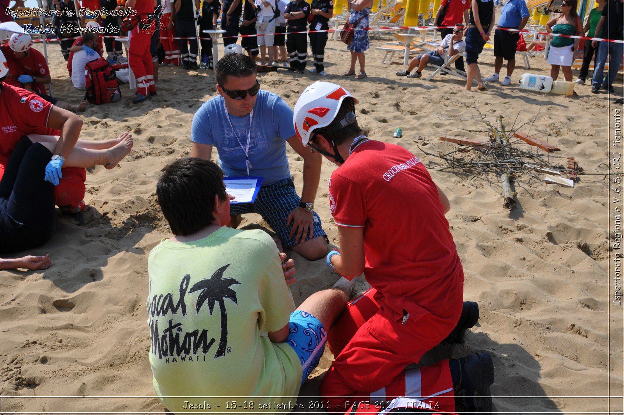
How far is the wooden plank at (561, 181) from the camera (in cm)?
441.4
